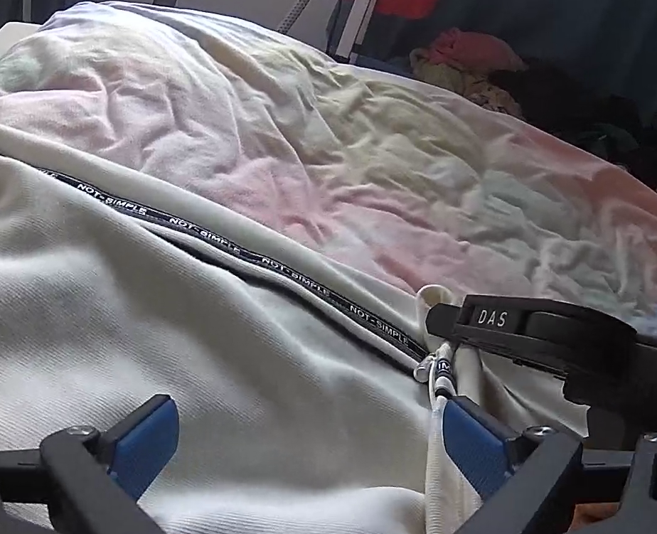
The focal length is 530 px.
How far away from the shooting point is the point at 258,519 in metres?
0.169

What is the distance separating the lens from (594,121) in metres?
1.373

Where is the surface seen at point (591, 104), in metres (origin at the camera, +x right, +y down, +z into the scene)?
(0.792, -0.488, 1.407)

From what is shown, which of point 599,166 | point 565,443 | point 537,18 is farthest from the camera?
point 537,18

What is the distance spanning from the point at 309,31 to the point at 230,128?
1.290 meters

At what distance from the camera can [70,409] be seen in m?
0.164

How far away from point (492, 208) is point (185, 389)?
1.410 ft

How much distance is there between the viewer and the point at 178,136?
0.398 meters

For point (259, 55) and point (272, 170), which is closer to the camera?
point (272, 170)

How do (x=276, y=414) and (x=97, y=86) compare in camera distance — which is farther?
(x=97, y=86)

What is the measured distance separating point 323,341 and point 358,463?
7.5cm

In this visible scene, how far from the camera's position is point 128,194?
0.298m

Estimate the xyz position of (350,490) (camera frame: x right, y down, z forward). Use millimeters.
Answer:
(10, 94, 210)

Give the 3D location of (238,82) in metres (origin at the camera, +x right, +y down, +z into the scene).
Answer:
(-0.093, -0.194, 0.529)

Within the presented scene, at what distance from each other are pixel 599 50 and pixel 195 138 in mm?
1717

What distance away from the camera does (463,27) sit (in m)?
1.650

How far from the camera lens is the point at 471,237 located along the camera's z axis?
1.617 feet

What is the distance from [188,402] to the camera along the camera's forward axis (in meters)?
0.196

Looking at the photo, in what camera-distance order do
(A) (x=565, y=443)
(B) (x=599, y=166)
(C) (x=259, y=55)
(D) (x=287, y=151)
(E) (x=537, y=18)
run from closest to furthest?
(A) (x=565, y=443), (D) (x=287, y=151), (C) (x=259, y=55), (B) (x=599, y=166), (E) (x=537, y=18)

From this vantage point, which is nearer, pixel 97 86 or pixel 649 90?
pixel 97 86

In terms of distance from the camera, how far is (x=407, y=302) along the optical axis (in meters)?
0.332

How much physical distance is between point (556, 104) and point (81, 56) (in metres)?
1.320

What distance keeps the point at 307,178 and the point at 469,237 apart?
163 mm
